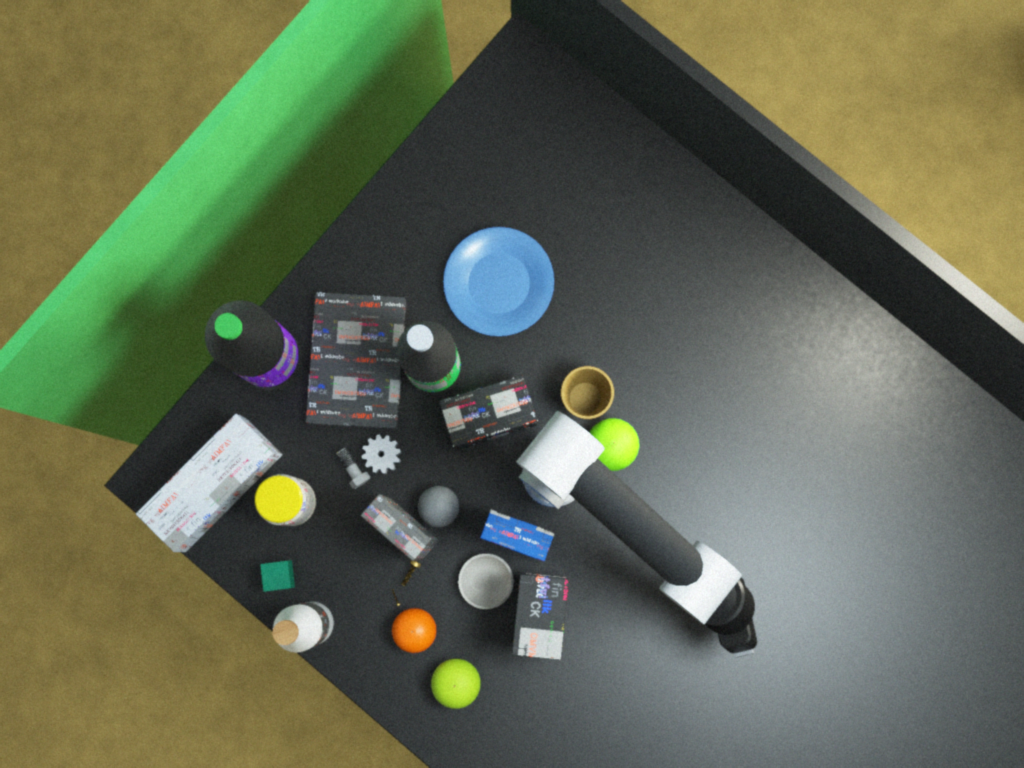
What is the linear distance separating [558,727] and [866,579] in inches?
18.59

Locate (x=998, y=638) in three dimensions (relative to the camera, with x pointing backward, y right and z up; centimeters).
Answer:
(-201.9, 67.0, -35.1)

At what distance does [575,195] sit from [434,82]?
2.488 ft

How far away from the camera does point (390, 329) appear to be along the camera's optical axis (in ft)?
6.742

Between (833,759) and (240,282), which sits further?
(240,282)

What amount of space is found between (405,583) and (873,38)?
1663 millimetres

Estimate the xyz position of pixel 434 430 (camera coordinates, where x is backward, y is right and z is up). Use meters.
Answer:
(-2.057, -0.109, -0.065)

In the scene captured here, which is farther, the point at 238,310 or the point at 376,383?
the point at 376,383

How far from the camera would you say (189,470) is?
1.981 meters

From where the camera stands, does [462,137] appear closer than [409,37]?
Yes

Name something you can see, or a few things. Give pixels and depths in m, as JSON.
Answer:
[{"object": "box", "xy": [517, 535], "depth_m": 1.866}, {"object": "gear", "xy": [384, 460], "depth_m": 2.031}]

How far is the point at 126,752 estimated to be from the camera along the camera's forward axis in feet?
9.415

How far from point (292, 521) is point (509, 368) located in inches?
14.68

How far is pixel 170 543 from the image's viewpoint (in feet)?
6.462

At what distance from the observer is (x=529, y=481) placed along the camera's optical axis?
192.4cm

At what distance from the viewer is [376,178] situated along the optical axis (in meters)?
2.099

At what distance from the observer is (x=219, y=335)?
5.866 ft

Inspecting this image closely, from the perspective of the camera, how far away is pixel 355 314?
2058mm
